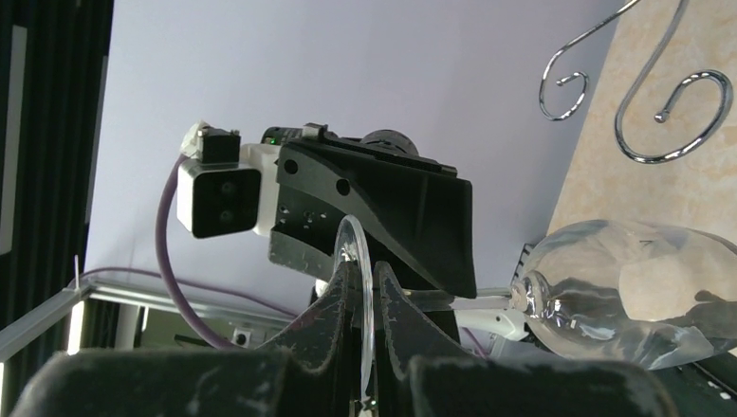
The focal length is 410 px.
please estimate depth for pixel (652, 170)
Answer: Roughly 0.610 m.
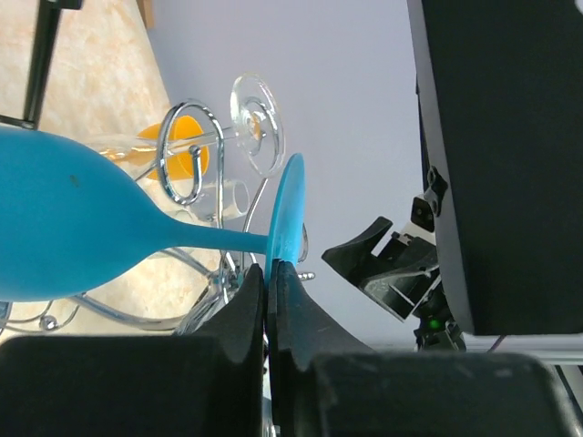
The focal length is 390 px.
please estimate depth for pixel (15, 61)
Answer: Roughly 0.458 m.
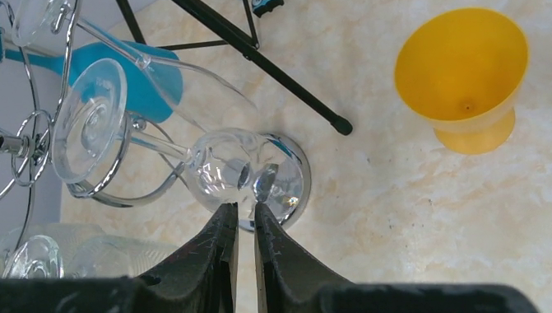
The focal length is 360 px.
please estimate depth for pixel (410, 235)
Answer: Roughly 0.408 m.
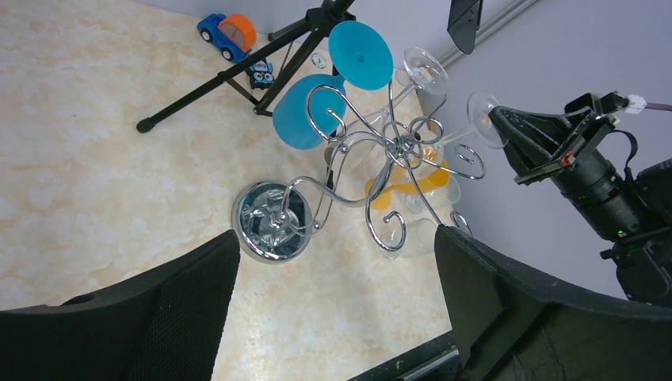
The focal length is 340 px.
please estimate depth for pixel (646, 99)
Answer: Roughly 0.654 m.
